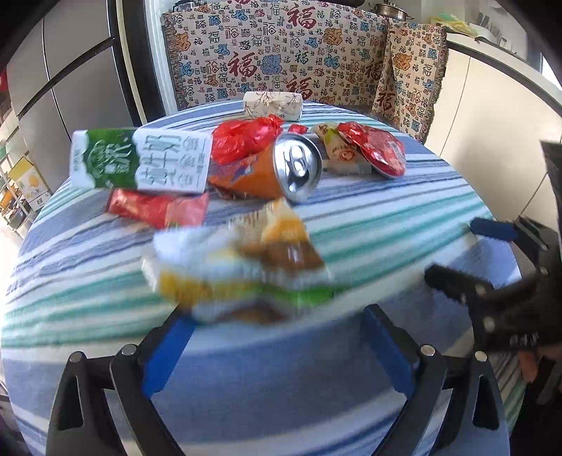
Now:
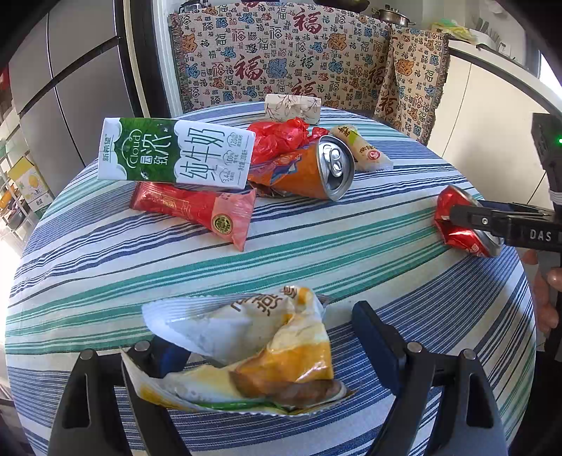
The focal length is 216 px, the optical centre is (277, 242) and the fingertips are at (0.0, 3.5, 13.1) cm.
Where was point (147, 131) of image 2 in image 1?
[110, 141]
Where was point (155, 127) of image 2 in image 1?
[117, 137]
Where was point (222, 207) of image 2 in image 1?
[173, 213]
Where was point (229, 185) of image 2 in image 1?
[187, 189]
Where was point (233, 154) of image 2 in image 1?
[190, 158]
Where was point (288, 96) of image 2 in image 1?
[267, 93]
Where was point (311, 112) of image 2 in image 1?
[290, 109]
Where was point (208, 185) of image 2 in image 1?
[168, 189]
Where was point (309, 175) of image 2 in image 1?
[265, 176]
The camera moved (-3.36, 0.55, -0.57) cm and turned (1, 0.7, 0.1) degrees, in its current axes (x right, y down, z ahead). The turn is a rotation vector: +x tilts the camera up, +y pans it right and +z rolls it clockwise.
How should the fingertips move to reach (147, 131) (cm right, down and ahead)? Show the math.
In image 1: (110, 141)
Lens distortion: too large to triangulate
Estimated depth ≈ 11.3 cm
Right of the camera ≈ -8.8 cm
Down from the camera ≈ -7.6 cm
From the fingertips = (right, down, depth) - fingertips = (-8.8, -7.6, 11.3) - (0.0, 3.5, 13.1) = (-8.8, -11.1, -1.8) cm
Between the fingers? no
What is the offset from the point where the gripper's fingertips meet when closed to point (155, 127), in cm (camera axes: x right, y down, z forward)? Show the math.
In image 1: (117, 137)
Lens distortion: too large to triangulate
Estimated depth ≈ 11.5 cm
Right of the camera ≈ -8.3 cm
Down from the camera ≈ -7.9 cm
From the fingertips = (right, down, depth) - fingertips = (-8.3, -7.9, 11.5) - (0.0, 3.5, 13.1) = (-8.3, -11.4, -1.6) cm
Between the fingers? no
